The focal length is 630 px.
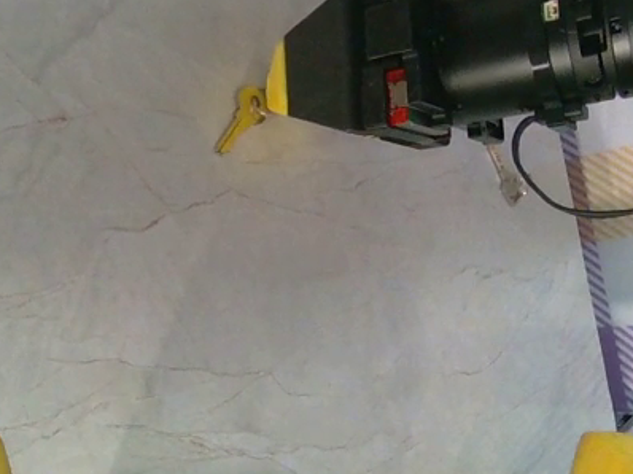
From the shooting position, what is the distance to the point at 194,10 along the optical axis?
286mm

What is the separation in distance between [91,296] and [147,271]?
0.026 m

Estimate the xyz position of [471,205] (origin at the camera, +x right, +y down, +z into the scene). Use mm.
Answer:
(109, -22, 445)

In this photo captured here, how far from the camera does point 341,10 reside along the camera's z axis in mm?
246

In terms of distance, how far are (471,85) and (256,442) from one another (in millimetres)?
175

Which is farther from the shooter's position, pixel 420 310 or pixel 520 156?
pixel 520 156

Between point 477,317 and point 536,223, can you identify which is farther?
point 536,223

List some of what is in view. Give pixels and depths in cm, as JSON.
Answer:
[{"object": "table", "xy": [24, 245], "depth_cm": 21.4}, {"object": "key", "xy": [242, 121], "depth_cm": 29.7}]

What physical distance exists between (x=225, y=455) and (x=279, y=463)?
0.104 feet

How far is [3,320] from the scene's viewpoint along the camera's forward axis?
205 mm

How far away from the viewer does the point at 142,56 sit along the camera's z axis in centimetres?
26.1

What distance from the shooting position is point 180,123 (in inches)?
10.66

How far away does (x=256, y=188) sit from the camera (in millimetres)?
298

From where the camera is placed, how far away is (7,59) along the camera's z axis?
0.218m

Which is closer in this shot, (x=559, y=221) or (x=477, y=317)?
(x=477, y=317)

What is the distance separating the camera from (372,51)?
226 mm

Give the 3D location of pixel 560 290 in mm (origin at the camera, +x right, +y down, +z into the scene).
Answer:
(205, 45, 536)

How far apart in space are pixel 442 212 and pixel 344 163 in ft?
0.324
